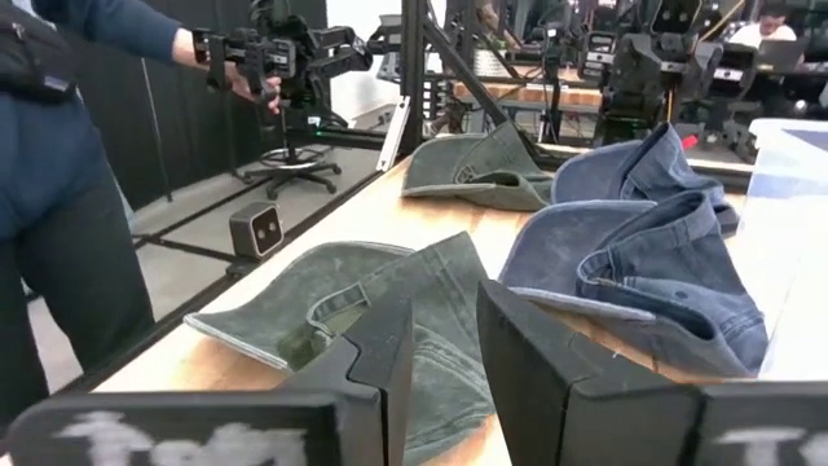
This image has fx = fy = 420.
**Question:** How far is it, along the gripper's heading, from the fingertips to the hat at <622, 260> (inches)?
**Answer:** 10.3 inches

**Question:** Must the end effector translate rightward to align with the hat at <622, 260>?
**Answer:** yes

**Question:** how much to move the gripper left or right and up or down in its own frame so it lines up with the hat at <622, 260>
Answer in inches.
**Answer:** 7.3 inches to the right, 4.2 inches down

